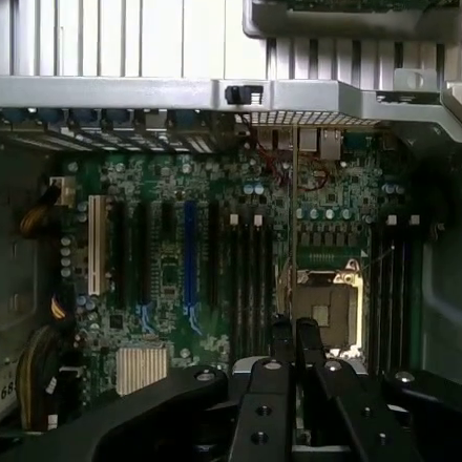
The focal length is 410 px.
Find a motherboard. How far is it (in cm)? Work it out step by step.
Location: (188, 249)
Edge pixels: (61, 282), (385, 252)
Size in pixels = √((385 − 61)² + (282 − 252)²) = 325 px
True size ≈ 28.9 cm
Depth = focal length × true size / size in pixels = 410 × 28.9 / 325 = 36.5 cm
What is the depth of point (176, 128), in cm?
25.6
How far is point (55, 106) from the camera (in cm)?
21.3
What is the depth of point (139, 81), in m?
0.213
